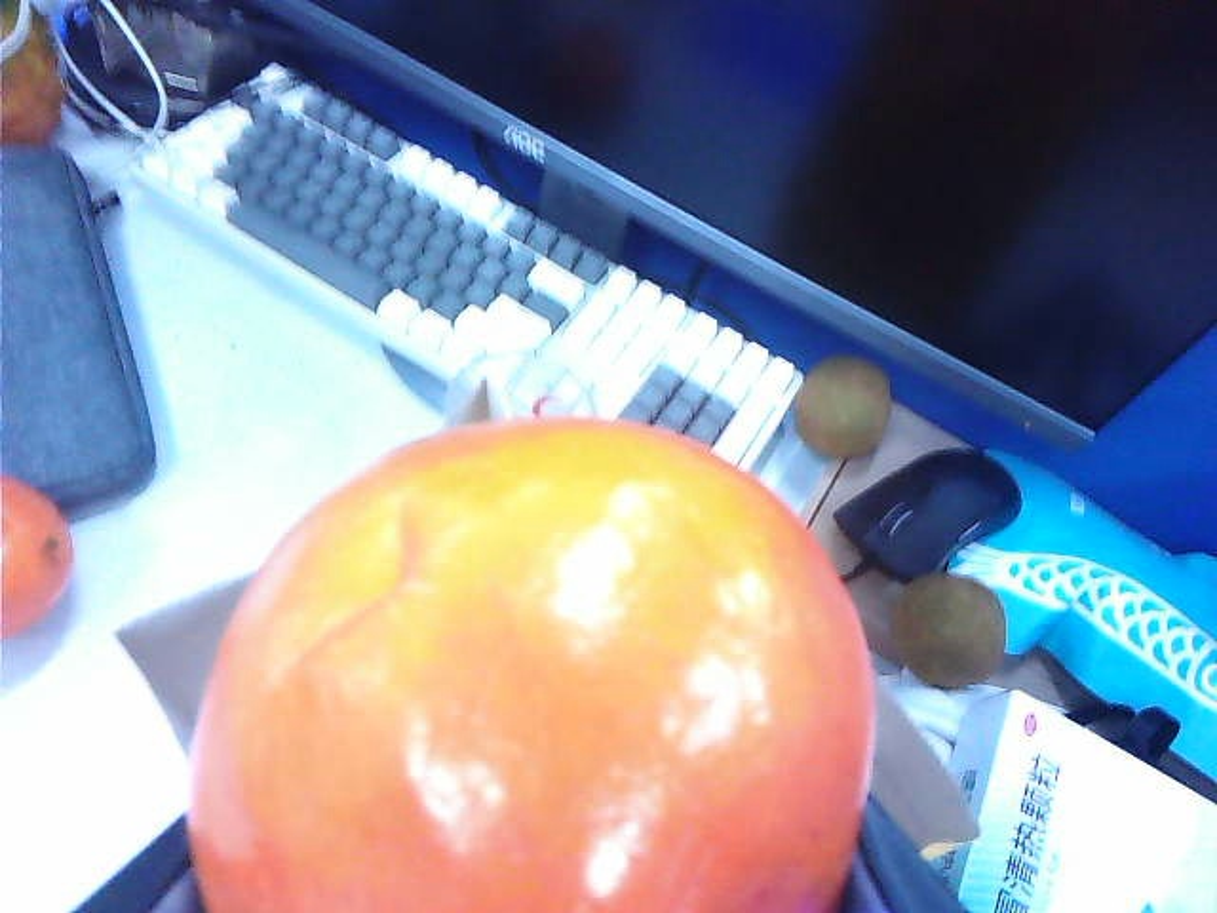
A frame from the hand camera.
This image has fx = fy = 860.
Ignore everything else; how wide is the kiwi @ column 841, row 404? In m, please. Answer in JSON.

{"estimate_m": 0.059}

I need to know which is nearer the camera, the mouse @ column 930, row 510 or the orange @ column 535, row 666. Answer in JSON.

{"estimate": "orange"}

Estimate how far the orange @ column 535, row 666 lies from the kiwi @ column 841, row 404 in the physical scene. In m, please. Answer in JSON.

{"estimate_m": 0.490}

